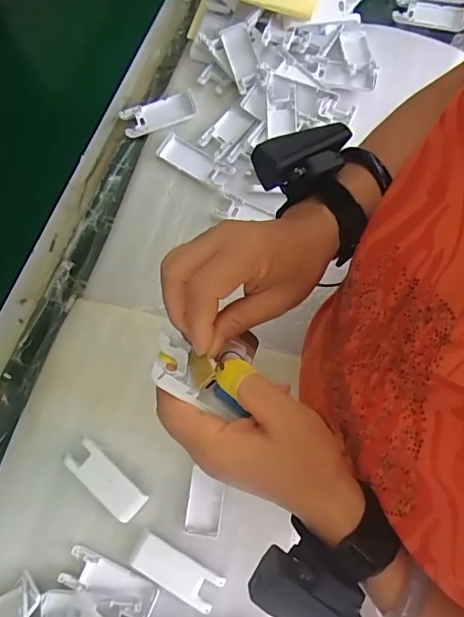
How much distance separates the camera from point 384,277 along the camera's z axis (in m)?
0.29

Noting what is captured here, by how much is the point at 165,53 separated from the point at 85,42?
40.6cm

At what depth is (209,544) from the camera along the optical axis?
0.51 metres

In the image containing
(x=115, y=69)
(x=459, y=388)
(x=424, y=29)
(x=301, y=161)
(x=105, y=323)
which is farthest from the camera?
(x=115, y=69)

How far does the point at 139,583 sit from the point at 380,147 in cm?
50.0

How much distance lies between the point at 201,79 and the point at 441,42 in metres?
0.35

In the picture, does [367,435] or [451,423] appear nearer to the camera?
[451,423]

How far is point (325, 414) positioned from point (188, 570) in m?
0.30

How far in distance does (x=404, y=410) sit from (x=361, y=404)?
3.2 cm

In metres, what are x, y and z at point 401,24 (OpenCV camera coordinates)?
(0.246, -0.413, 0.677)

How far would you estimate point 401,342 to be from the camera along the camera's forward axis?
0.875 ft

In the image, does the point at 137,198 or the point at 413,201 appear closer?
the point at 413,201

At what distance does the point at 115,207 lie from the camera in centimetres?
62.9

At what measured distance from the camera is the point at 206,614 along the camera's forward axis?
49.1 cm

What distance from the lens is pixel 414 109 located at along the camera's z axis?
376 mm

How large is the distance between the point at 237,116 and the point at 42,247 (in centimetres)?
31.7

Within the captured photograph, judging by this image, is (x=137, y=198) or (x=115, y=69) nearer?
(x=137, y=198)

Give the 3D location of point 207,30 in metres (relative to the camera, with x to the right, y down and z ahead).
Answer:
(-0.035, -0.395, 0.665)

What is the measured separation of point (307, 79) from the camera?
2.079ft

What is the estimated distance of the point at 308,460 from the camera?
257 millimetres

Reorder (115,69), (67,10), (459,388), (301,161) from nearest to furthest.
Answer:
(459,388) < (301,161) < (67,10) < (115,69)

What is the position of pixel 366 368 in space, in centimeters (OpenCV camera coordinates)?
(8.3, 3.7, 28.7)

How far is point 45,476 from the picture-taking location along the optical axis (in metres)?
0.54
